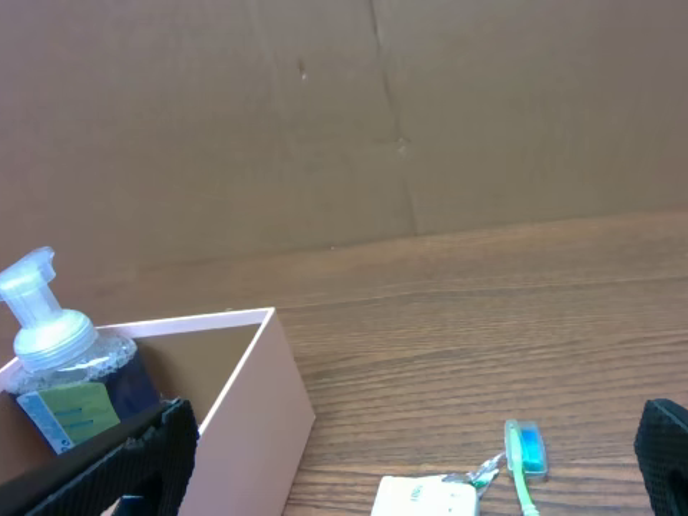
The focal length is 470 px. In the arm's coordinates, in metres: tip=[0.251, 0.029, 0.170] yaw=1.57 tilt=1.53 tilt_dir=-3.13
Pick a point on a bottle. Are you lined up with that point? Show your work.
Bottle: at (65, 364)
Where the gripper would land, going straight down: below the image
Gap right in the image ≈ -0.238 m
Gap up in the image ≈ 0.159 m
Image right, in the arm's axes = (cos(yaw), sin(yaw)) = (cos(1.57), sin(1.57)) = (0.001, 1.000)
Image up, in the arm's axes = (-sin(yaw), cos(yaw)) = (-1.000, 0.001)
Move = gap right · image right + gap up · image up = -0.238 · (0.001, 1.000) + 0.159 · (-1.000, 0.001) = (-0.159, -0.238) m
Target = tip + move = (0.251, 0.029) + (-0.159, -0.238) = (0.092, -0.209) m
Length of the move = √((-0.159)² + (-0.238)²) = 0.286 m
Lined up (within 0.02 m)? 0.286 ≥ 0.02, so no
